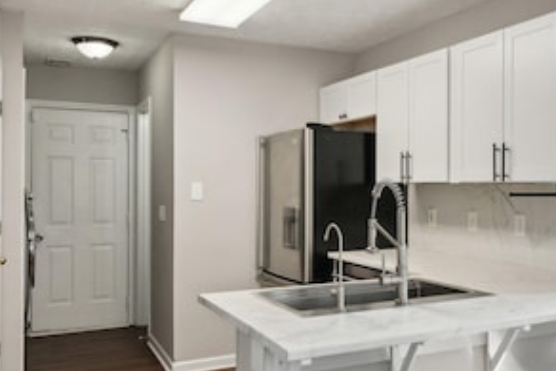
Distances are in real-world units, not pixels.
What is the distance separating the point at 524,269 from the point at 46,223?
4361mm

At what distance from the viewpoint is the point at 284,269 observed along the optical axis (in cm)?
436

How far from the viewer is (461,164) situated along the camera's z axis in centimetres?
331

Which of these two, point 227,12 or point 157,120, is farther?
point 157,120

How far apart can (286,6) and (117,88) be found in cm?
278

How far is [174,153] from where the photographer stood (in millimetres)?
4648

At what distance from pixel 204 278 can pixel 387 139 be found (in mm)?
1704

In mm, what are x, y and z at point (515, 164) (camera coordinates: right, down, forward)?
(1140, -101, 2886)

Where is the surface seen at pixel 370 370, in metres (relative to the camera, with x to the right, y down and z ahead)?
(0.30, 0.60, 1.98)

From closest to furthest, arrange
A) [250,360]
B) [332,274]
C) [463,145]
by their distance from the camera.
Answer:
[250,360] → [463,145] → [332,274]

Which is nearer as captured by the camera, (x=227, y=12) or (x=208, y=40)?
(x=227, y=12)

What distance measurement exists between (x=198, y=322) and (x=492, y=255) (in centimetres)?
218

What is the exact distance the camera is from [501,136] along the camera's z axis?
9.79 ft

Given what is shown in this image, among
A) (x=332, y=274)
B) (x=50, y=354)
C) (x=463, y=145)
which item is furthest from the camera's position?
(x=50, y=354)

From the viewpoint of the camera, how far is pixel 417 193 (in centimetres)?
438

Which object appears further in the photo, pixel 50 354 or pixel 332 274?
pixel 50 354

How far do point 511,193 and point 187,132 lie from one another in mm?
2366

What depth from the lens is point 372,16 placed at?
4.00 meters

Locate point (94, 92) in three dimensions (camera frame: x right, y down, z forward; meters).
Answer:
(-1.65, -0.85, 6.11)

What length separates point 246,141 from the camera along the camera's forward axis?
15.8ft

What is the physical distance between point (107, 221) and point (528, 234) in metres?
4.11

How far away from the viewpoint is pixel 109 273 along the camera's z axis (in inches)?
243

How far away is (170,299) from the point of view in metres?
4.68
